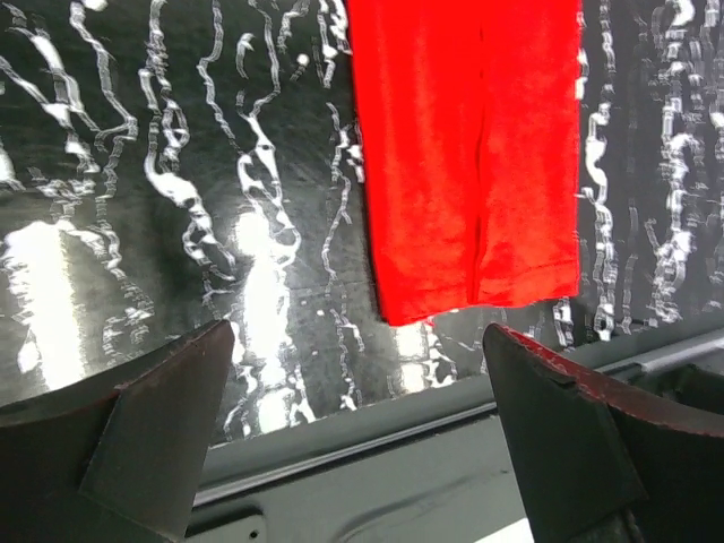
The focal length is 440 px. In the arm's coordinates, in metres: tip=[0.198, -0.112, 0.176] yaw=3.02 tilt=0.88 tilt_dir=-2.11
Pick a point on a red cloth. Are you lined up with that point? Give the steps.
Red cloth: at (466, 84)
Where the gripper would land if it went straight down: (251, 283)
Offset right in the image ~ 0.166 m
Offset up in the image ~ 0.154 m
Image right, in the arm's axes = (cos(yaw), sin(yaw)) = (cos(3.02), sin(3.02)) = (-0.993, 0.121)
Image up, in the arm's axes = (-sin(yaw), cos(yaw)) = (-0.121, -0.993)
Move = offset right * image right + offset up * image up = 0.166 * (-0.993, 0.121) + 0.154 * (-0.121, -0.993) = (-0.183, -0.133) m
Target = tip + move = (0.198, -0.112) + (-0.183, -0.133) = (0.015, -0.245) m
Distance to move = sqrt((-0.183)**2 + (-0.133)**2) = 0.226 m
Lined up (within 0.02 m)? 0.226 >= 0.02, so no
